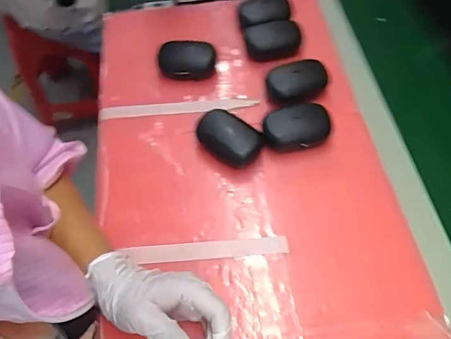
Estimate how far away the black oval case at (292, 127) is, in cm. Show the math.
Edges: (263, 133), (330, 121)
Real size ≈ 8.5 cm
Size in pixels = √((330 - 263)² + (133 - 121)²) = 68 px
Focal length ≈ 390 px
Distance = focal length × real size / size in pixels = 390 × 8.5 / 68 = 48.8 cm
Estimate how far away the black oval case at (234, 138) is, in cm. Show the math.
Edges: (200, 118), (256, 157)
Real size ≈ 8.4 cm
Size in pixels = √((256 - 200)² + (157 - 118)²) = 68 px
Distance = focal length × real size / size in pixels = 390 × 8.4 / 68 = 48.2 cm
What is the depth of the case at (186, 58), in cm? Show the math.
Edges: (157, 60), (216, 60)
Real size ≈ 8.6 cm
Size in pixels = 216 - 157 = 59 px
Distance = focal length × real size / size in pixels = 390 × 8.6 / 59 = 56.8 cm
